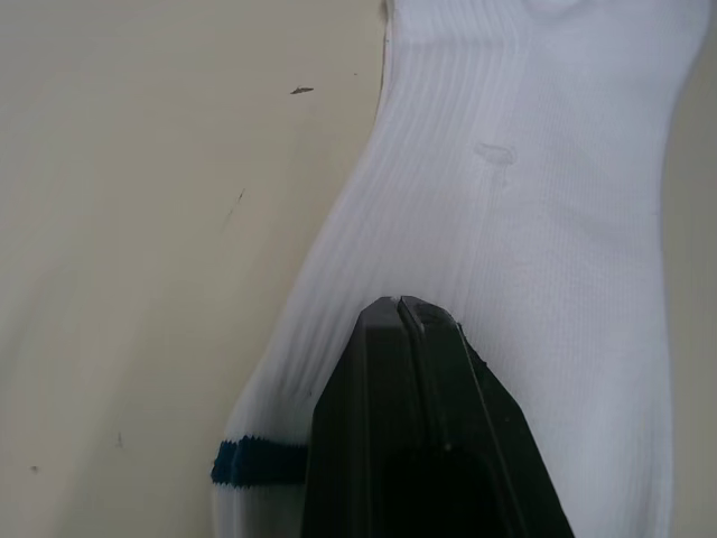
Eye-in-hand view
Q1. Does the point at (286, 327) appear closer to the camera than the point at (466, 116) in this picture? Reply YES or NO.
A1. YES.

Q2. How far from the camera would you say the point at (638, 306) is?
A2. 10.2 cm.

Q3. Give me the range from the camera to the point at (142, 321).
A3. 10.9 cm.

